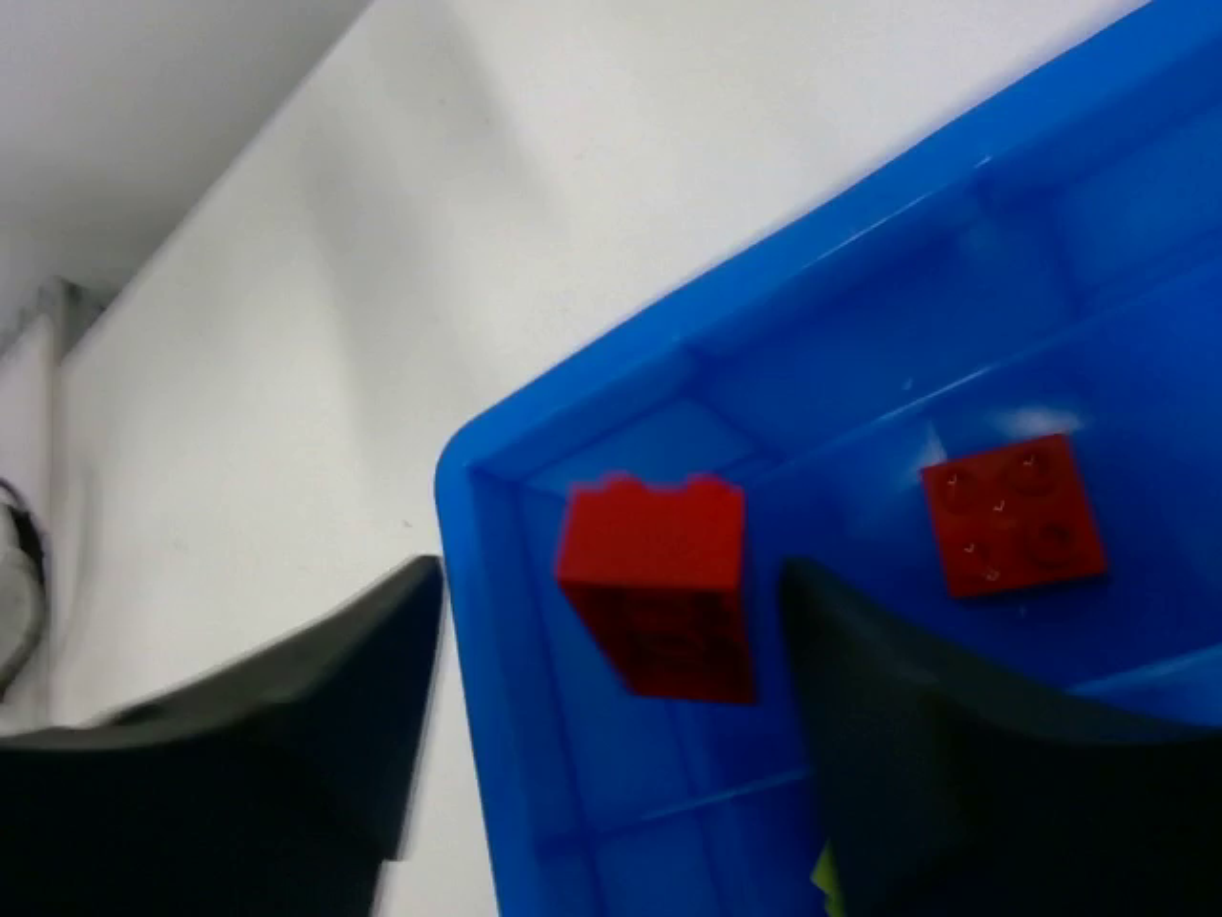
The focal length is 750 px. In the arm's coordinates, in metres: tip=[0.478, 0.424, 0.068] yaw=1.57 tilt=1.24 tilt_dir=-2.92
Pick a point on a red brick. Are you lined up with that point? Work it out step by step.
Red brick: at (653, 585)
Spot straight below the gripper: (610, 576)
Error right in the image ≈ 0.019 m
Error up in the image ≈ -0.005 m
Image right, in the arm's axes = (cos(yaw), sin(yaw)) = (cos(1.57), sin(1.57)) = (0.001, 1.000)
Image up, in the arm's axes = (-sin(yaw), cos(yaw)) = (-1.000, 0.001)
Move = error right × image right + error up × image up = 0.019 × (0.001, 1.000) + (-0.005) × (-1.000, 0.001) = (0.005, 0.019) m
Goal = tip + move = (0.478, 0.424) + (0.005, 0.019) = (0.483, 0.443) m
Distance to move = √(0.005² + 0.019²) = 0.01965 m
Lined up (within 0.02 m)? 0.01965 < 0.02, so yes
